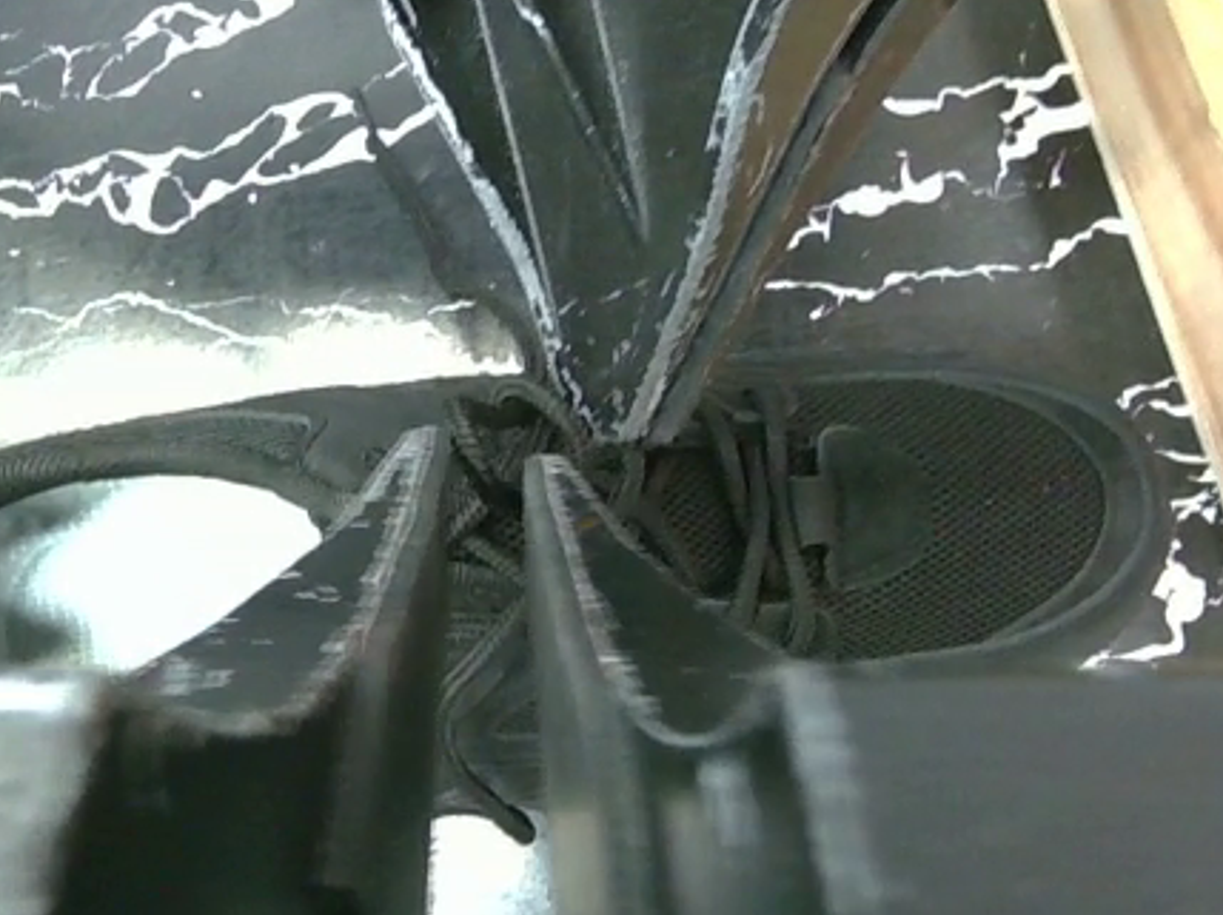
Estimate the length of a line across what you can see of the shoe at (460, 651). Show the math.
Physical span ≈ 8.8 cm
Edges: (445, 379), (470, 812)
Span in the image = √((470 − 445)² + (812 − 379)²) = 434 px
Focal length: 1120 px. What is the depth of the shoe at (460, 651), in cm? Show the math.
Depth = focal length × physical span ÷ span in the image = 1120 × 8.8 ÷ 434 = 22.7 cm
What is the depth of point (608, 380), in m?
0.160
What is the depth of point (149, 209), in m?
0.326
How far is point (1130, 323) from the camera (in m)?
0.290
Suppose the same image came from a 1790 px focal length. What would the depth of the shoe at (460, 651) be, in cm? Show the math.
Depth = focal length × physical span ÷ span in the image = 1790 × 8.8 ÷ 434 = 36.3 cm
